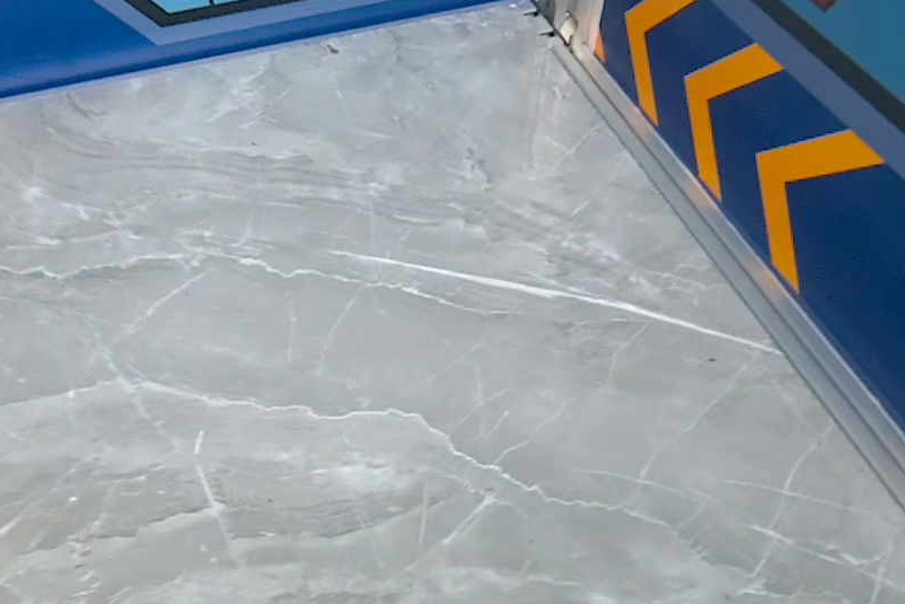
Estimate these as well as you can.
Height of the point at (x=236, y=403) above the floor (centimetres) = 0
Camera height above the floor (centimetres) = 28
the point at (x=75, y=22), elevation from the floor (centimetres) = 2
